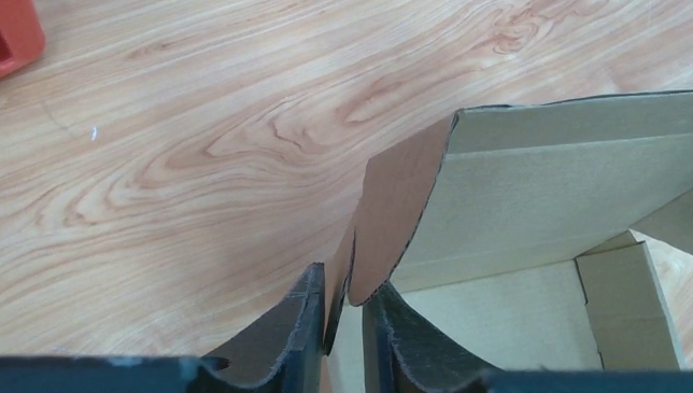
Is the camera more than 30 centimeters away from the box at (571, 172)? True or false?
False
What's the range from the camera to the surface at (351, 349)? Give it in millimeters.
Approximately 244 millimeters
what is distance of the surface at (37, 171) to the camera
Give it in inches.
Approximately 9.1 inches
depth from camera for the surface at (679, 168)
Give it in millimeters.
Approximately 171 millimeters
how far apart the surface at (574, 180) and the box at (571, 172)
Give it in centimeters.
Approximately 0.9 centimeters
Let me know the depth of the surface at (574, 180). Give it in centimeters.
Approximately 16.0 centimeters
